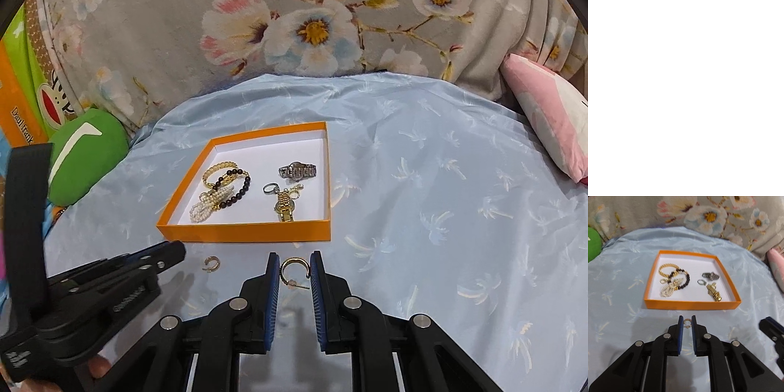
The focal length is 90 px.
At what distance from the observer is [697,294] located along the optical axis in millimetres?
220

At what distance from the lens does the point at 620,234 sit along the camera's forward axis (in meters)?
0.335

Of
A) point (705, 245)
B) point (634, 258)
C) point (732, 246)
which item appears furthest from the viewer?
point (732, 246)

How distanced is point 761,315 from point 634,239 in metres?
0.583

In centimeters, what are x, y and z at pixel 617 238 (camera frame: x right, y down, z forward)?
(-37.9, -30.5, 34.1)

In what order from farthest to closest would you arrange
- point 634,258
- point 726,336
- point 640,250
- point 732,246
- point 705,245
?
point 732,246 > point 705,245 > point 640,250 > point 634,258 > point 726,336

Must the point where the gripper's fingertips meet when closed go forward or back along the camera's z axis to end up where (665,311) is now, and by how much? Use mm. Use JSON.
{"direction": "forward", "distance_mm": 47}

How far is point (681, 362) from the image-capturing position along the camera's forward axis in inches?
4.70

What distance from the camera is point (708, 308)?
0.189 m

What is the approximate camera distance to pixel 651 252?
327 millimetres

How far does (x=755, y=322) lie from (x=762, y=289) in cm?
20.6

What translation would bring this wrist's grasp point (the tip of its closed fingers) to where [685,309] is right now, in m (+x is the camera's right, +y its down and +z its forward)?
(-0.002, -0.004, 0.052)

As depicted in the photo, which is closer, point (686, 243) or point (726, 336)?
point (726, 336)

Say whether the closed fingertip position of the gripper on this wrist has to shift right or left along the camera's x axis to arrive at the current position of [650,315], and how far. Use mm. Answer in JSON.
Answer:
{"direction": "left", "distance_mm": 70}

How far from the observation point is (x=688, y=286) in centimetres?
23.3

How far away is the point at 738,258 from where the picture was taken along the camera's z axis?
0.361 m

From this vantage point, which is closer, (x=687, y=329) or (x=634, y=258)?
(x=687, y=329)

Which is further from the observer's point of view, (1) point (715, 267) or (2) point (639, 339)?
(1) point (715, 267)

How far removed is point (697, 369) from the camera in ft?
0.370

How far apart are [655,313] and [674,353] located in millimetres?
118

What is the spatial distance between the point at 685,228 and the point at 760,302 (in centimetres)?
44.5

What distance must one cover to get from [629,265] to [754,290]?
1.464 ft

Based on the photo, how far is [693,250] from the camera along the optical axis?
1.154ft

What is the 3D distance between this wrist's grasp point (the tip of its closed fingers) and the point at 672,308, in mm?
55

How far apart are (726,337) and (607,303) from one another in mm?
270

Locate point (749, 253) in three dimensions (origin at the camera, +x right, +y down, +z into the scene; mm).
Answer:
(413, -267, 460)

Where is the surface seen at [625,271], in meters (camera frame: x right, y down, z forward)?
(-0.184, -0.068, 0.236)
